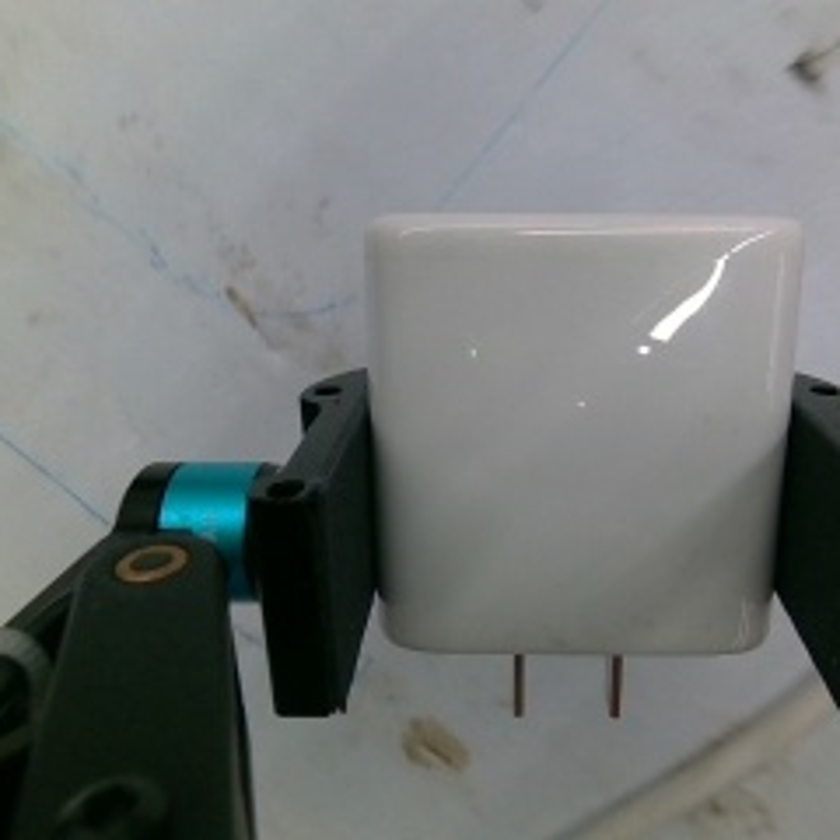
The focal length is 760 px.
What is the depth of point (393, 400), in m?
0.088
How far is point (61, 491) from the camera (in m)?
0.165
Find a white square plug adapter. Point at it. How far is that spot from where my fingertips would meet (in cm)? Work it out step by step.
Where the fingertips would meet: at (565, 470), depth ~ 11.4 cm
White square plug adapter: at (586, 334), depth ~ 8.6 cm
Ahead = object depth - fingertip depth = 8.6 - 11.4 = -2.8 cm
Right of the fingertips ~ 0.0 cm
Down from the fingertips ~ -1.7 cm
Straight-line distance = sqrt(ahead**2 + right**2 + down**2) = sqrt((-2.8)**2 + 0.0**2 + (-1.7)**2) = 3.3 cm
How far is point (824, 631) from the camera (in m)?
0.084
